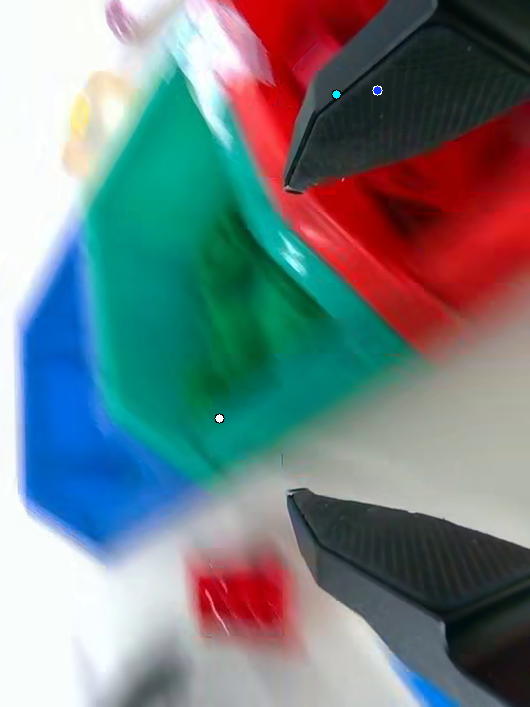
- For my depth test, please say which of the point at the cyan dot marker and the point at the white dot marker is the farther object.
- the point at the white dot marker
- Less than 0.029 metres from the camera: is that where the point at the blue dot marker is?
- no
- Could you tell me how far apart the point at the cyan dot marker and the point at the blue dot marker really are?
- about 0.007 metres
